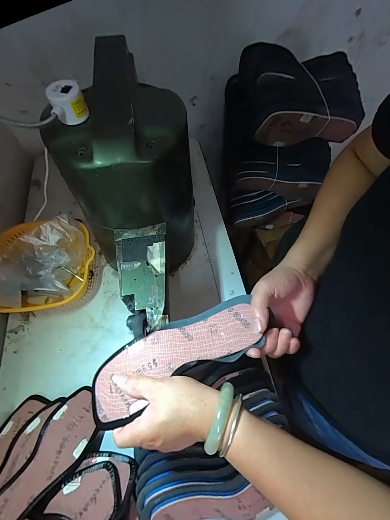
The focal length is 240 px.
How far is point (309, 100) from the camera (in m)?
0.483
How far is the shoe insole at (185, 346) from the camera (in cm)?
30.1
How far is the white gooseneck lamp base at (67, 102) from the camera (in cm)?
28.3
